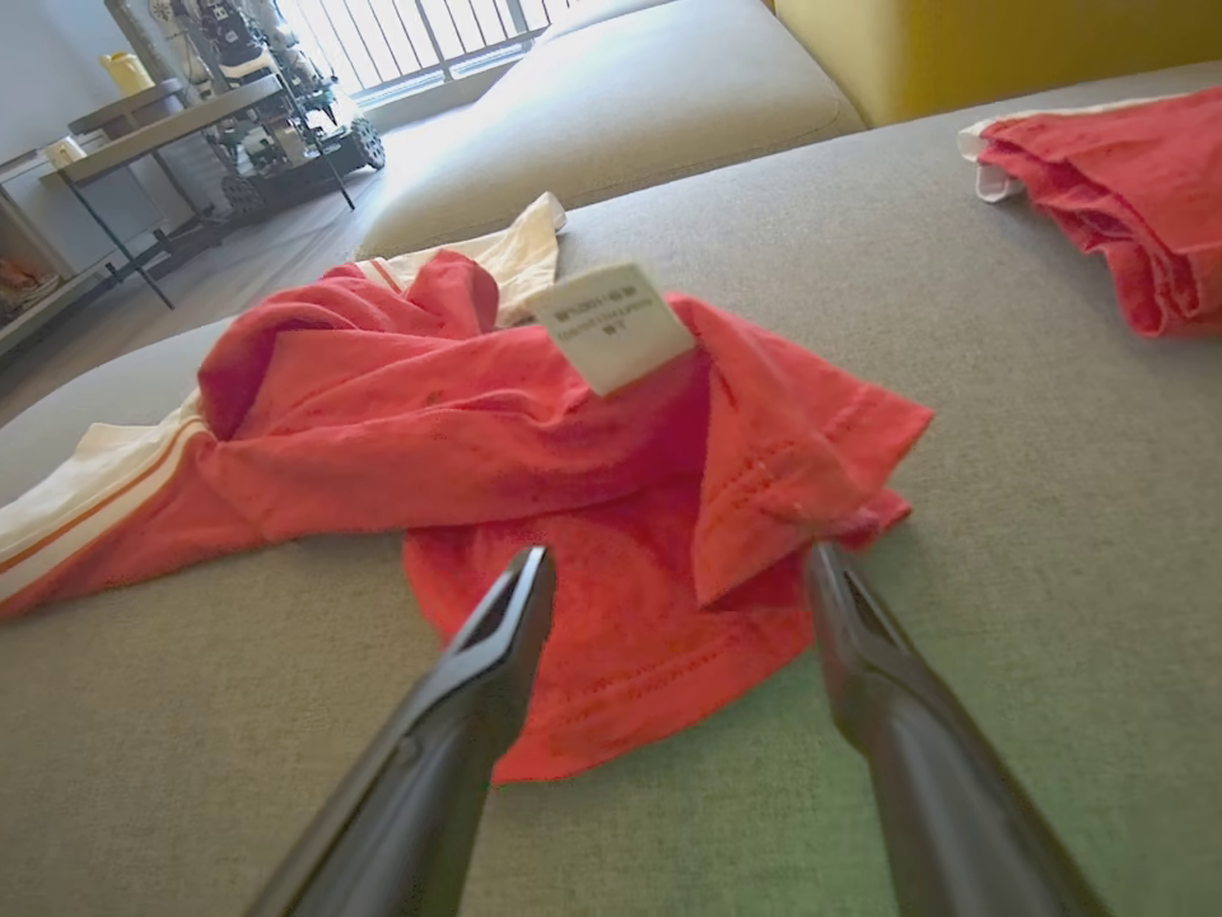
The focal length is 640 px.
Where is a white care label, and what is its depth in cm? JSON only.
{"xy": [611, 325], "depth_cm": 13.9}
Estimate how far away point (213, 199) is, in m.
2.763
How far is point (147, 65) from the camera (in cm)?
283.2
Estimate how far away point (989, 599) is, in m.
0.154
